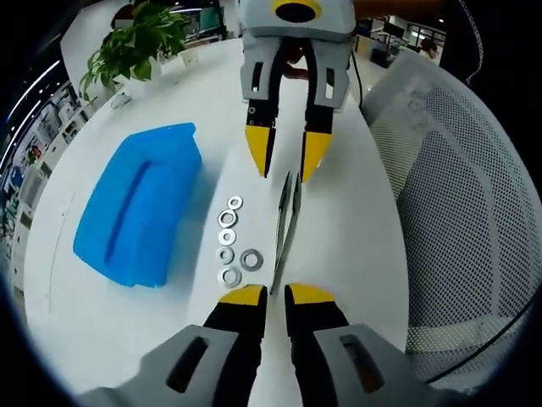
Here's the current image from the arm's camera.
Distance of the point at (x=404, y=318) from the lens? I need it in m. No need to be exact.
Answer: About 0.11 m from the camera.
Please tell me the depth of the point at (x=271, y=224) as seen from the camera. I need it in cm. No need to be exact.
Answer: Maybe 16 cm.
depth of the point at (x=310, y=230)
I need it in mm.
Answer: About 156 mm from the camera.
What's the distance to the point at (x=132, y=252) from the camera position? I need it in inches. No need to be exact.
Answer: 6 in, roughly.
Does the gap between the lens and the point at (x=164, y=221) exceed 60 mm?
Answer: yes
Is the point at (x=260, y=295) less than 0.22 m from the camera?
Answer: yes
